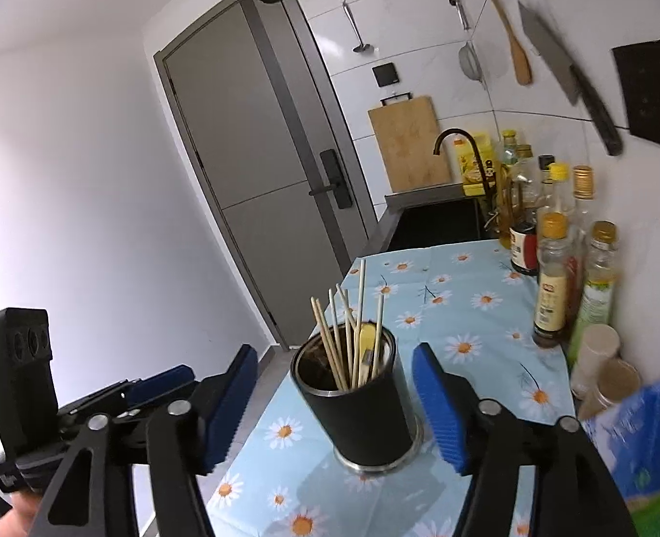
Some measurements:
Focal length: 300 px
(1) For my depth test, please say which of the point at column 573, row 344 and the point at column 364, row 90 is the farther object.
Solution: the point at column 364, row 90
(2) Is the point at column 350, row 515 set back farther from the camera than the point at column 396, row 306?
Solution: no
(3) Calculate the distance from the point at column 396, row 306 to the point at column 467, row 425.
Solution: 52.6 cm
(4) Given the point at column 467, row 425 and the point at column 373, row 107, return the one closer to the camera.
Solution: the point at column 467, row 425
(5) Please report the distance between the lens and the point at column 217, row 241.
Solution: 172.8 cm
